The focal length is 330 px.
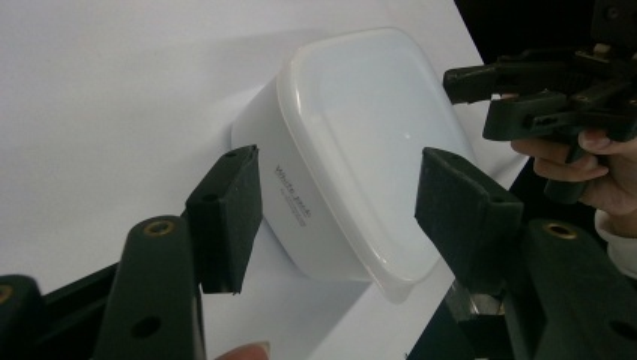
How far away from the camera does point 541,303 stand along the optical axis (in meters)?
0.065

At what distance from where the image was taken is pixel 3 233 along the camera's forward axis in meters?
0.107

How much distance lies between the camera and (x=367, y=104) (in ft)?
0.487

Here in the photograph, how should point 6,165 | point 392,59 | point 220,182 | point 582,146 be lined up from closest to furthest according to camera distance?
point 220,182
point 6,165
point 392,59
point 582,146

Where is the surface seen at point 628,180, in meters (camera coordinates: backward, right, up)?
(-0.227, 0.217, 0.000)

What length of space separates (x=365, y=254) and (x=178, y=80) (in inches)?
4.86

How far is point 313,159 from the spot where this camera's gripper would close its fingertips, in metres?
0.017

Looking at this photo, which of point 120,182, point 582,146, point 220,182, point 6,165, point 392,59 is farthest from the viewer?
point 582,146

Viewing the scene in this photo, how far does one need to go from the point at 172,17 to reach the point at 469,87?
0.188 metres

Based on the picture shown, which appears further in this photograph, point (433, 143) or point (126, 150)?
point (433, 143)

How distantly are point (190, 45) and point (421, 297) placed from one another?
22.2 cm

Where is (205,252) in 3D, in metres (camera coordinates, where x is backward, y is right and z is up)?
(-0.077, -0.027, -0.017)

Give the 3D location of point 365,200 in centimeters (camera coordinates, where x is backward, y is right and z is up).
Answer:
(-13.0, 1.9, -0.8)

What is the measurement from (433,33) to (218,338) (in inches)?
15.56

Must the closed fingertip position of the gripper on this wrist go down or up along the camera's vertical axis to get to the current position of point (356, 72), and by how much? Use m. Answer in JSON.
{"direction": "up", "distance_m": 0.045}

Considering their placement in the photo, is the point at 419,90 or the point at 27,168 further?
the point at 419,90

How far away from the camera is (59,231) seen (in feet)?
0.380

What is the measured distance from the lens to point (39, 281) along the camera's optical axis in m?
0.109

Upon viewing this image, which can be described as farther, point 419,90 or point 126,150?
point 419,90

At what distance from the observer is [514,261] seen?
7.8 cm

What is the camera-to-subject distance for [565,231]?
73mm

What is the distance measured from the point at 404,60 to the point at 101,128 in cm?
15.3

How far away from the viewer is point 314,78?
0.128 meters

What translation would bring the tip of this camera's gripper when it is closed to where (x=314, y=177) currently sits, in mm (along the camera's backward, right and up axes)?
(-18, -6, -4)

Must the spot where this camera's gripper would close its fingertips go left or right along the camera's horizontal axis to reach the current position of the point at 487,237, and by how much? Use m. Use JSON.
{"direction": "right", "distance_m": 0.037}

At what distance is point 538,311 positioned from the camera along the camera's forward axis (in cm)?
6.7

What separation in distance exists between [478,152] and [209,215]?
0.384 meters
